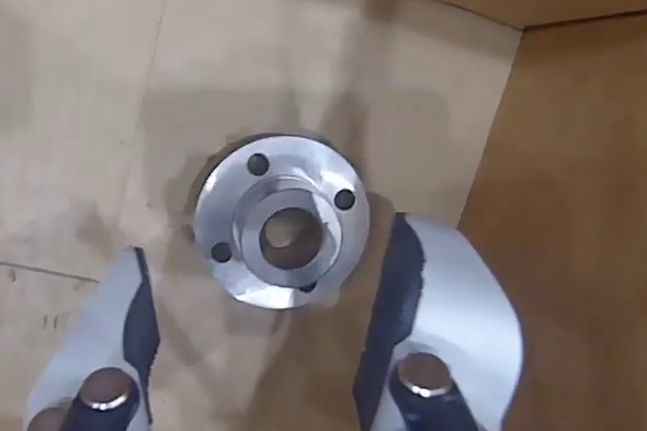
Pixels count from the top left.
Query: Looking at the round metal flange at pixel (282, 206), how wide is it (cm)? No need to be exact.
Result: 5
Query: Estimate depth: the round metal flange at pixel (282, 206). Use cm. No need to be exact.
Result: 15
